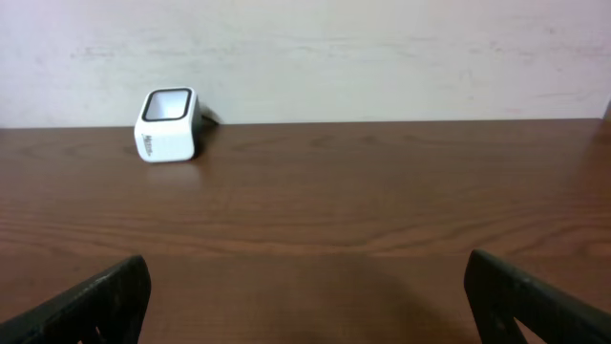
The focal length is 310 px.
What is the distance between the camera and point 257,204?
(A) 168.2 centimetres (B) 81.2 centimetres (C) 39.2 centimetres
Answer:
(C) 39.2 centimetres
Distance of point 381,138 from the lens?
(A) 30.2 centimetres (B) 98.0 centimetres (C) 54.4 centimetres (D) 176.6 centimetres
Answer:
(C) 54.4 centimetres
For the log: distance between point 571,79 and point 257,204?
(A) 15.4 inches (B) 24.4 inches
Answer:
(B) 24.4 inches
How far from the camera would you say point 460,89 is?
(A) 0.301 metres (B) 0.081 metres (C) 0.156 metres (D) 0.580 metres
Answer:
(D) 0.580 metres
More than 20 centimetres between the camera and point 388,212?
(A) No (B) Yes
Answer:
(B) Yes
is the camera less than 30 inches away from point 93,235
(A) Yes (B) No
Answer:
(A) Yes
